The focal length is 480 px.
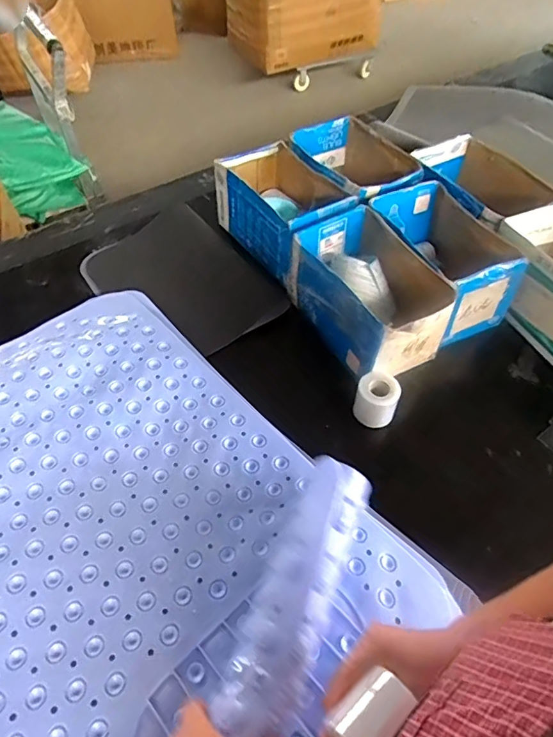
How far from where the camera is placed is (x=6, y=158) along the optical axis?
2036 millimetres

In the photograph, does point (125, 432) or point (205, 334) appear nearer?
point (125, 432)

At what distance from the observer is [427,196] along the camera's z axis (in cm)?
95.6

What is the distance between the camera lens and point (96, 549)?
620mm

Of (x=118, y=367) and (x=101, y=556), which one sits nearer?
(x=101, y=556)

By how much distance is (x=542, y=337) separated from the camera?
861mm

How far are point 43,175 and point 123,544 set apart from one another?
79.71 inches

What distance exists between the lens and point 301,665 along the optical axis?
479 millimetres

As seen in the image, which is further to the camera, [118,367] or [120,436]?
[118,367]

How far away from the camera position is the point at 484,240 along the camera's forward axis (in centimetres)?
88.3

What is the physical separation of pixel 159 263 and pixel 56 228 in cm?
31.4

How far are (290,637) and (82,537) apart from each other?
31.0 centimetres

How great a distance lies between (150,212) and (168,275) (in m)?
0.248

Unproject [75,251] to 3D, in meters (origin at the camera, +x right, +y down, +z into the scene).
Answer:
(-0.454, -0.265, 1.079)

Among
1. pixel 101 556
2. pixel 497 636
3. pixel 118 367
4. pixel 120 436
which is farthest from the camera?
pixel 118 367

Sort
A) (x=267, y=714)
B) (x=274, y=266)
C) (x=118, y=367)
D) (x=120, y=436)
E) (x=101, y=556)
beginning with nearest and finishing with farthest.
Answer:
(x=267, y=714)
(x=101, y=556)
(x=120, y=436)
(x=118, y=367)
(x=274, y=266)

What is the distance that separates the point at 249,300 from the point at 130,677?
685 mm

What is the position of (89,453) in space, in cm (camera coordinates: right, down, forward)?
(-27.7, 12.6, 70.6)

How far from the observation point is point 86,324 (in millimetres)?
874

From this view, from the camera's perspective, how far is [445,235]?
984mm

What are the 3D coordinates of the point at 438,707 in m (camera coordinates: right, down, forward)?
(0.104, 0.217, 0.306)

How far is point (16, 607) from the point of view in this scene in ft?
1.895

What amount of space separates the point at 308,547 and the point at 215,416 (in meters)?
0.289
